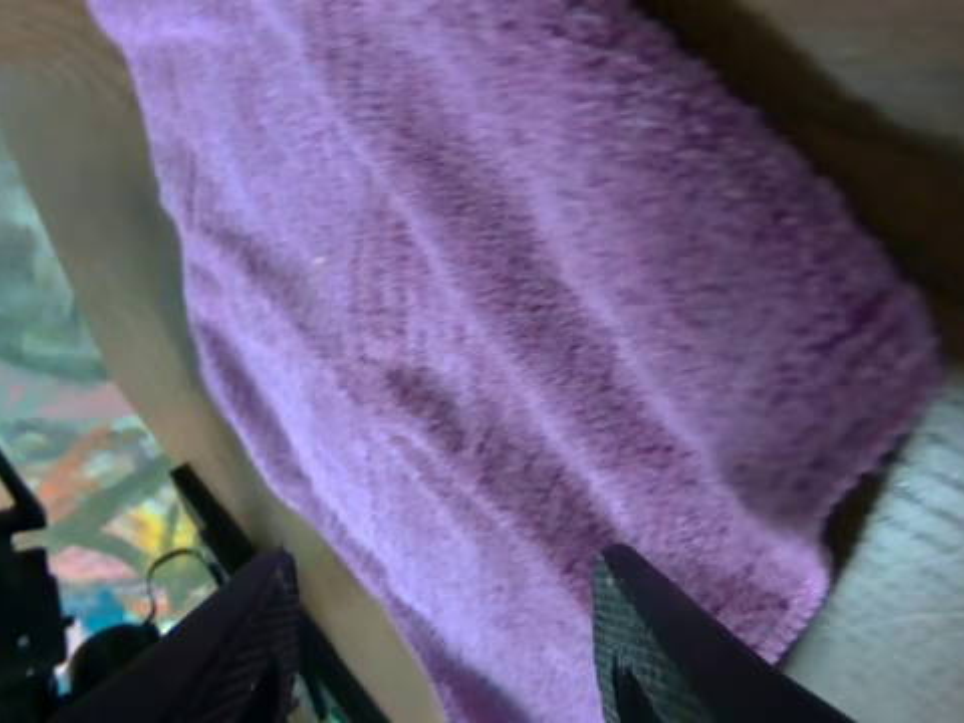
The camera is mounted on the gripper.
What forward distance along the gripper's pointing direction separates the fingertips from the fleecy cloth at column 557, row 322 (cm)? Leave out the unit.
5.0
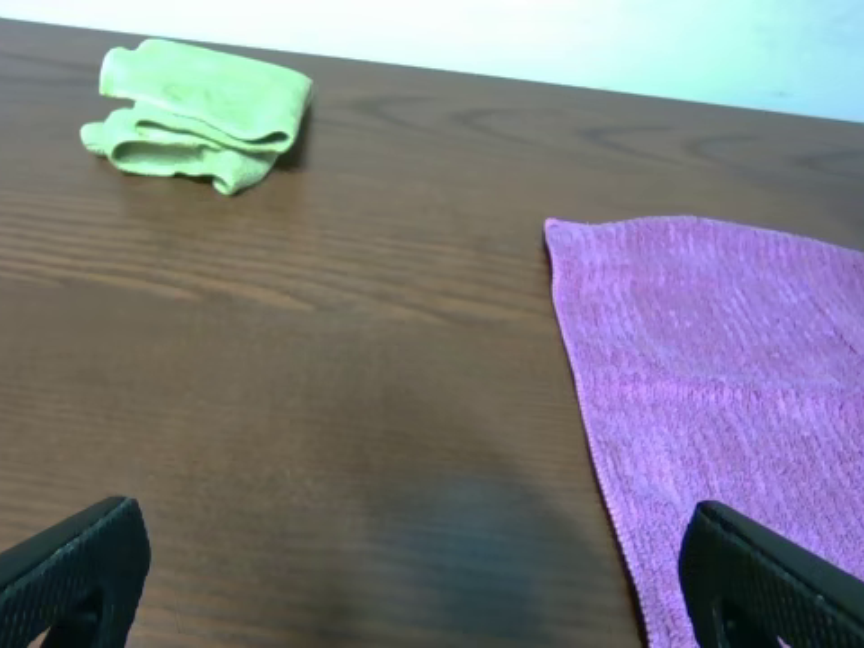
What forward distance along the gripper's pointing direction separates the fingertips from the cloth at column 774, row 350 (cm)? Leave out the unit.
22.4
